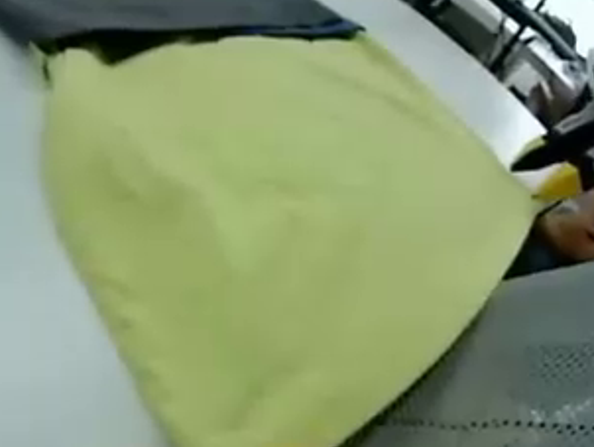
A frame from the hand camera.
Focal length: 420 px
### What's the z-distance of the point at x=42, y=188 from the camera, in millimetres? Number only.
150

### distance camera the point at x=506, y=288
(Unit: millimetres) Number only.
226

### What's the distance from my viewpoint to the point at x=46, y=426, in millimetres? Number only.
99

### Camera distance of the point at x=132, y=422, in millimetres? Number only.
113

### Which is nearer in depth, the point at x=417, y=77 or the point at x=197, y=136?
point at x=197, y=136

### Please verify whether the lens is less than 300 mm from the point at x=461, y=125. Return a boolean.
false

